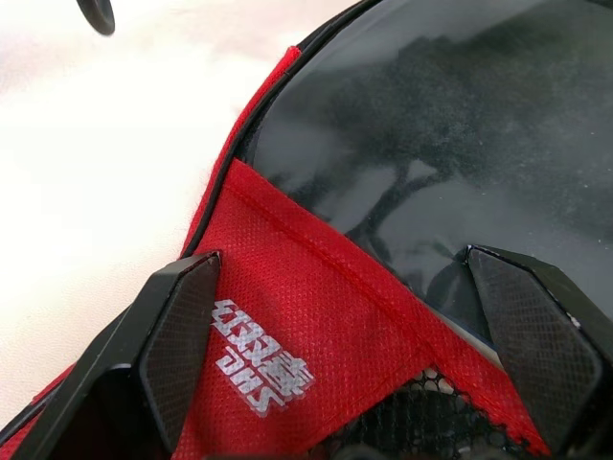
Could you tell me how far apart the spot at (288, 133) and the spot at (507, 400) really are in mm?
Straight line: 89 millimeters.
How far from the camera would you say the spot at (325, 187) is in mm?
108 millimeters from the camera.
Need the closer of the spot at (420, 333) and the spot at (288, 133) to the camera.
That would be the spot at (420, 333).
Now determine: the spot at (43, 368) or the spot at (507, 400), which is farther from the camera?
Farther: the spot at (43, 368)
Q: distance between the spot at (43, 368) and the spot at (275, 69) in mm?
Estimated: 117 millimeters.
Report the point-to-point distance between the spot at (325, 187) and the spot at (420, 333). Answer in mm.
It comes to 46 millimeters.
If I'm looking through this camera, how far away is the spot at (275, 69) in mm?
I'd estimate 128 millimeters.
I want to know how far the spot at (402, 158) is from the camera. Answer in mm.
108 millimeters.
